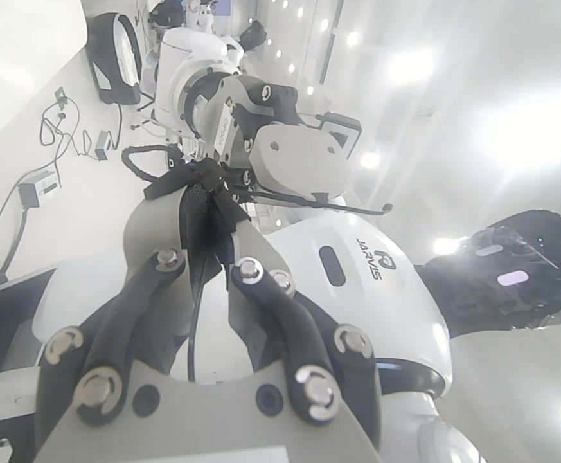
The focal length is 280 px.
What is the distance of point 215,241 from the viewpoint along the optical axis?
12.4 centimetres

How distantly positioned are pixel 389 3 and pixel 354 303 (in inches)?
213.80

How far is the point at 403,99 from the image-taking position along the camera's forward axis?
175.32 inches

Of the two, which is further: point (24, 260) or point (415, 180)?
point (415, 180)

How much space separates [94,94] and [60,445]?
108.16 inches

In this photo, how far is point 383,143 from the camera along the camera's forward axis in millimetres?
4873

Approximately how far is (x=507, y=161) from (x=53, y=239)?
433.2 cm

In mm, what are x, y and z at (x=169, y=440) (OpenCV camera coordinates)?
(-22, 40, 57)

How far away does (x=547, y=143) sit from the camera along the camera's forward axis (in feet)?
10.848

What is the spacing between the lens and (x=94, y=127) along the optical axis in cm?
203.1

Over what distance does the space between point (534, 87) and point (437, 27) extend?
1.392 meters

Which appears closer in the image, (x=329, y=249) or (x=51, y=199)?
(x=329, y=249)

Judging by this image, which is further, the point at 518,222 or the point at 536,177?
the point at 536,177

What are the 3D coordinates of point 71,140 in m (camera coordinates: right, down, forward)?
(-1.467, -0.633, 1.675)

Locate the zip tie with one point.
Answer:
[180, 184]

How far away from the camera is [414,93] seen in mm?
4298

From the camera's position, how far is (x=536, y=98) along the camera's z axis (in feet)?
10.786

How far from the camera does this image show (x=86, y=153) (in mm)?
1903
